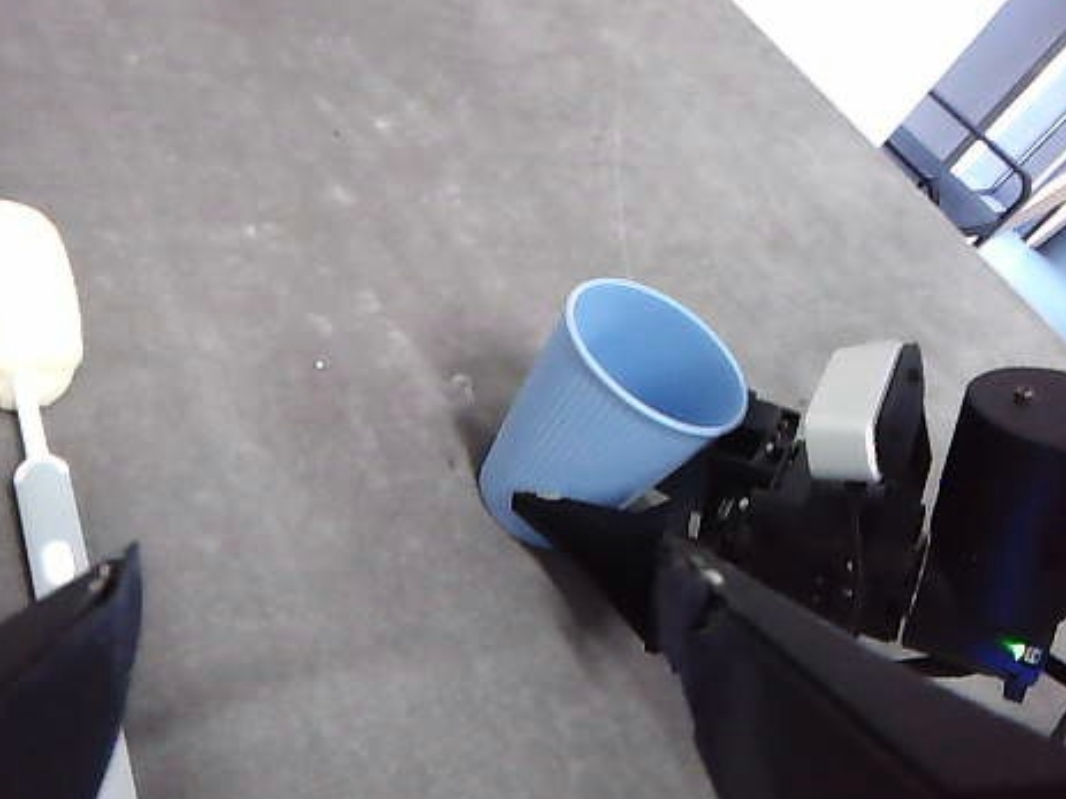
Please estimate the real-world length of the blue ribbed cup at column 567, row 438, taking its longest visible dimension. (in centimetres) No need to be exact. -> 12 cm
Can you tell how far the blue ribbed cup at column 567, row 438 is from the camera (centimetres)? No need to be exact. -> 41 cm
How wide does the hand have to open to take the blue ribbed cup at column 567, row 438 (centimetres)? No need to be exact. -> 7 cm
